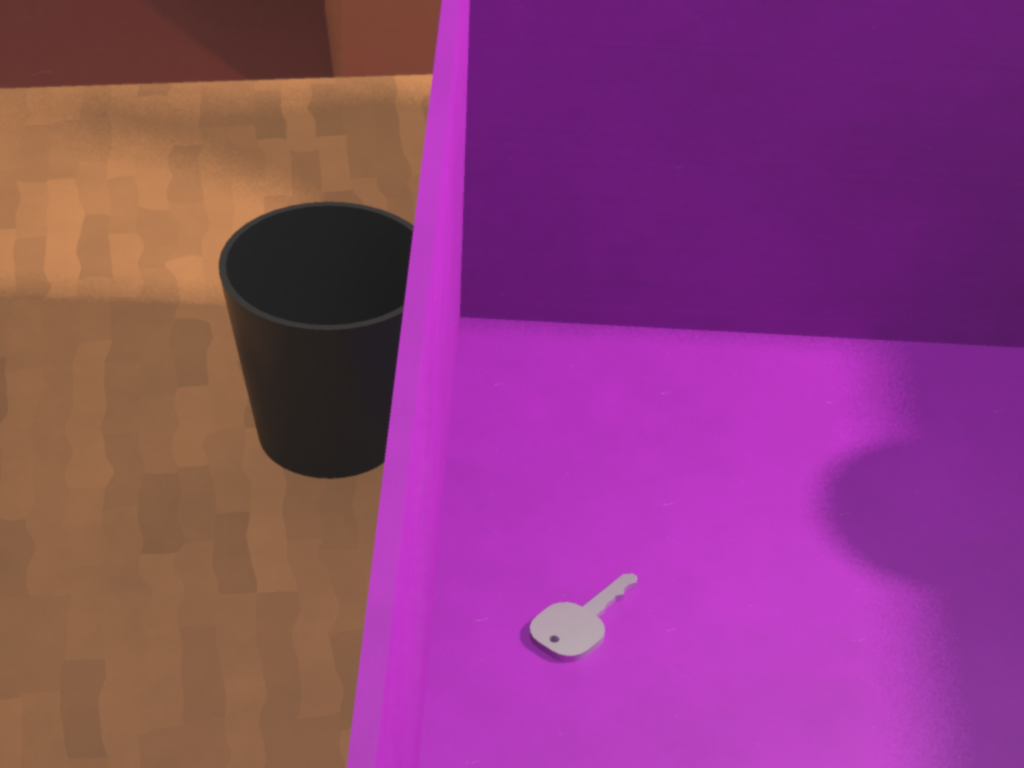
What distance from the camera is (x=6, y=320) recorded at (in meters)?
1.041

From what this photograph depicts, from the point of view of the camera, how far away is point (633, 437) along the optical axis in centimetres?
98.8

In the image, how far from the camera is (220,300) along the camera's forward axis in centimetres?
106.0

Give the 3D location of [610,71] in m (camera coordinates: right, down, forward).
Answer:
(0.042, -0.133, 0.965)

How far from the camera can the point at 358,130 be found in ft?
3.867

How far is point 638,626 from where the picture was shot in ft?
2.943

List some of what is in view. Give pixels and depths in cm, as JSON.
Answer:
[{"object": "key", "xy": [576, 623], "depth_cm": 89.2}]

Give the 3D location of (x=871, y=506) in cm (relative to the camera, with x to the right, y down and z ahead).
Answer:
(15.2, 5.2, 95.8)

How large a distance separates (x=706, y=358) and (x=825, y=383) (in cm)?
5.5

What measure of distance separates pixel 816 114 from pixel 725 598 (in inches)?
8.52

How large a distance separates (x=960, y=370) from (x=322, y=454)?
298 millimetres

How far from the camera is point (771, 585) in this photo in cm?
91.8

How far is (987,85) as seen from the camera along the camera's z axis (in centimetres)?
96.2

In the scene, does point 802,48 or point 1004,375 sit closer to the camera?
point 802,48

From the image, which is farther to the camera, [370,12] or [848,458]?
[370,12]

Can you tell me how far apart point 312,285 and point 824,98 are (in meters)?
0.234

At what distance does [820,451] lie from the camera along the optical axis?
98.5cm

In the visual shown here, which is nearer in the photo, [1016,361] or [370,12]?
[1016,361]
